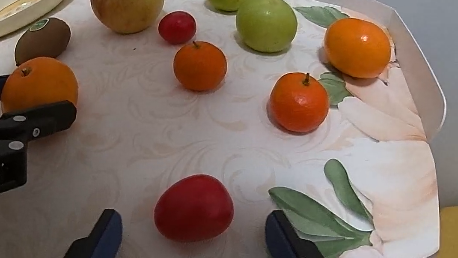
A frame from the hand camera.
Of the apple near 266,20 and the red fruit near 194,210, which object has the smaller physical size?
the red fruit
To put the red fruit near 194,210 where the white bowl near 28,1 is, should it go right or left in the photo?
left
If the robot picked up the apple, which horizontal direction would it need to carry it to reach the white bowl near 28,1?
left
